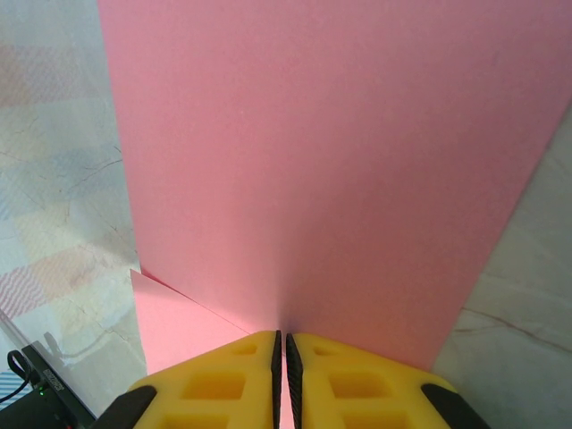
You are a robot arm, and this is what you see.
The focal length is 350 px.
> Judging by depth only, is the spot at (299, 17) nearer to the viewer than the spot at (283, 294)?
(A) Yes (B) No
A
> Tell me how far into the scene the spot at (63, 256) sits, measured from the camera.
(A) 4.3 inches (B) 7.9 inches
B
> Need to know the nearer one: the spot at (190, 239) or the spot at (231, 369).
(A) the spot at (231, 369) (B) the spot at (190, 239)
A
